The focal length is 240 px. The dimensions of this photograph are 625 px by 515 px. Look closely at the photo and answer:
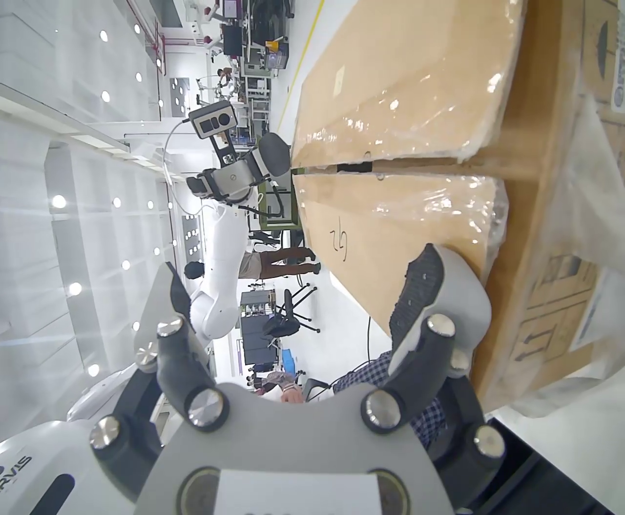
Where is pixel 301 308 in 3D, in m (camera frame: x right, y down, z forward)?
(0.013, 0.965, 3.794)

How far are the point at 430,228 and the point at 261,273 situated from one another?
115.02 inches

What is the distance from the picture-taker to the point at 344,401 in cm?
6.1

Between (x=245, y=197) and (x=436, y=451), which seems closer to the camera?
(x=436, y=451)

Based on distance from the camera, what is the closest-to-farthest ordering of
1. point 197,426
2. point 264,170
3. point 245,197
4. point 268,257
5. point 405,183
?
point 197,426
point 405,183
point 264,170
point 245,197
point 268,257

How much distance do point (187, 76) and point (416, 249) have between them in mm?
7501

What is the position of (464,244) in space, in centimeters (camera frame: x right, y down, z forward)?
(6.6, -0.2, 9.0)

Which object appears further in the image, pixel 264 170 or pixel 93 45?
pixel 93 45

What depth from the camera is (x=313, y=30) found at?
2.535 m

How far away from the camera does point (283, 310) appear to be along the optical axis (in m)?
3.481

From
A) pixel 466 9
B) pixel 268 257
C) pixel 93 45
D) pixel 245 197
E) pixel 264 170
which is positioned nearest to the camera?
pixel 466 9

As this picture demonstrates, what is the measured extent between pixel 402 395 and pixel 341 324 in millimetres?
2533

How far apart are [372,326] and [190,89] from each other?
22.473 ft

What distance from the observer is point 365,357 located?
1937mm

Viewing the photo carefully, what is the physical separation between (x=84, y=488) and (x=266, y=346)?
16.204 feet

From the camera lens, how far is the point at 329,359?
2782 mm

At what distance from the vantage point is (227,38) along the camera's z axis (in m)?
3.716

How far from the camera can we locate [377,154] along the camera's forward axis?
0.128 meters

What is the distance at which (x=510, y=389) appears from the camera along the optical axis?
0.350 feet

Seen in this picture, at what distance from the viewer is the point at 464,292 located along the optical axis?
0.078 meters

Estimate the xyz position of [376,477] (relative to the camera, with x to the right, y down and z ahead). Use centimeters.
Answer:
(1.7, 5.1, 4.8)

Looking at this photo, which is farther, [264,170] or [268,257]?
[268,257]

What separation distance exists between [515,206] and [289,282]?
13.796 feet
